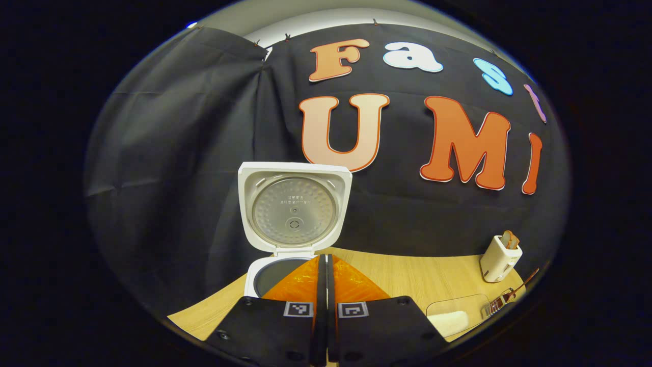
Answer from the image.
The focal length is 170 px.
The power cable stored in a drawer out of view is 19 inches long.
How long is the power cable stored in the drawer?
19 inches
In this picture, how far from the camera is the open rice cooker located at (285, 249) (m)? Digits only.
0.387
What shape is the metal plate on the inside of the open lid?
Round
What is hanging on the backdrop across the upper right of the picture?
Colourful letters
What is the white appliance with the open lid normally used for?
Cooking rice
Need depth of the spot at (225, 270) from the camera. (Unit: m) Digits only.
0.570
